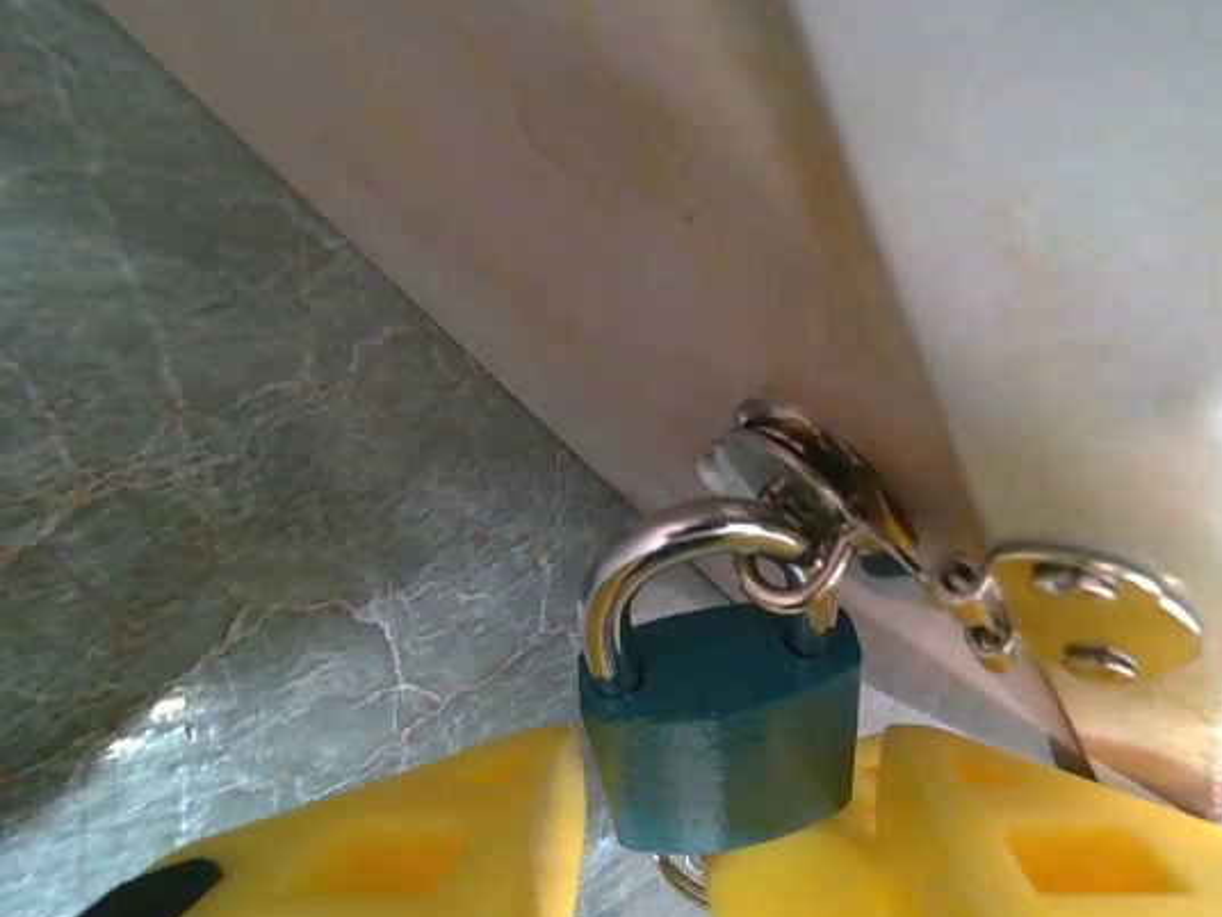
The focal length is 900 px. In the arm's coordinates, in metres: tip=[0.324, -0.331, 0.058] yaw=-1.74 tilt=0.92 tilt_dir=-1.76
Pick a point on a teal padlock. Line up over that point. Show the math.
Teal padlock: pixel (726, 721)
Where the gripper would land: (729, 769)
Error right in the picture ≈ -0.005 m
Error up in the picture ≈ 0.012 m
Picture right, in the arm's axes = (cos(yaw), sin(yaw)) = (cos(-1.74), sin(-1.74)) = (-0.168, -0.986)
Picture up, in the arm's axes = (-sin(yaw), cos(yaw)) = (0.986, -0.168)
Move = error right × picture right + error up × picture up = -0.005 × (-0.168, -0.986) + 0.012 × (0.986, -0.168) = (0.013, 0.003) m
Goal = tip + move = (0.324, -0.331) + (0.013, 0.003) = (0.337, -0.328) m
Distance to move = √(0.013² + 0.003²) = 0.013 m
Already lined up (within 0.02 m)? 0.013 < 0.02, so yes
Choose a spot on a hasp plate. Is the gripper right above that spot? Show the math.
Hasp plate: pixel (1095, 614)
Where the gripper would land: (729, 769)
Error right in the picture ≈ 0.006 m
Error up in the picture ≈ 0.030 m
Picture right, in the arm's axes = (cos(yaw), sin(yaw)) = (cos(-1.74), sin(-1.74)) = (-0.168, -0.986)
Picture up, in the arm's axes = (-sin(yaw), cos(yaw)) = (0.986, -0.168)
Move = error right × picture right + error up × picture up = 0.006 × (-0.168, -0.986) + 0.030 × (0.986, -0.168) = (0.029, -0.011) m
Goal = tip + move = (0.324, -0.331) + (0.029, -0.011) = (0.353, -0.342) m
Distance to move = √(0.029² + (-0.011)²) = 0.031 m
Lined up (within 0.02 m)? 0.031 ≥ 0.02, so no
